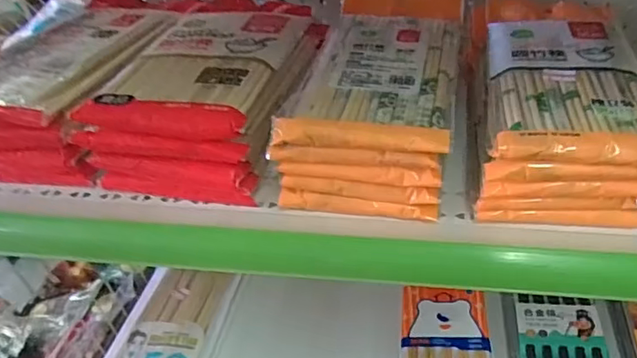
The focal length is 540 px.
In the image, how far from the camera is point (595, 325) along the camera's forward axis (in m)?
0.610

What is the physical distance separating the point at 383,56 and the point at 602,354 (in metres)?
0.437

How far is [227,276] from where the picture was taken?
74.7 cm

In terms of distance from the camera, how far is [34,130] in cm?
42.0

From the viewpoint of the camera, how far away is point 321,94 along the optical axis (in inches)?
15.18

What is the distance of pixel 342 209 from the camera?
392 mm

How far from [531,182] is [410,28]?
19.7 cm

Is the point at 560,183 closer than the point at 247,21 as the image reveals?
Yes

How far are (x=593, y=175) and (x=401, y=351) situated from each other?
1.276ft

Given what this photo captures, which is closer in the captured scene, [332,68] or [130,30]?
[332,68]

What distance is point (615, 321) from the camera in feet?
2.105

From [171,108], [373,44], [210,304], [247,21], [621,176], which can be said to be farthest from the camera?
[210,304]

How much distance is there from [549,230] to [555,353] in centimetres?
30.5

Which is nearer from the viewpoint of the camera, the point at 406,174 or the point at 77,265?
the point at 406,174

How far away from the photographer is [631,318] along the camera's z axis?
615mm

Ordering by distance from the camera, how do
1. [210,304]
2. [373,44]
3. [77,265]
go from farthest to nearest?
[77,265], [210,304], [373,44]

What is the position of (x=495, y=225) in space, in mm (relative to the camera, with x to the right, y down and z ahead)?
(126, 33, 371)

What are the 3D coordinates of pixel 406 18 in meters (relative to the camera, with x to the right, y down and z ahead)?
(0.082, -0.146, 0.489)

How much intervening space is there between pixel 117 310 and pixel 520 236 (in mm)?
639

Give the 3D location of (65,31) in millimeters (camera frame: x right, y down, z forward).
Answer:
(-224, -132, 524)

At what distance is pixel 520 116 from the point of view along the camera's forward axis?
1.141 ft

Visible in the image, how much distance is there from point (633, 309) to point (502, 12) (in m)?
0.412

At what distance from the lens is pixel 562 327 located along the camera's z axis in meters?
0.614
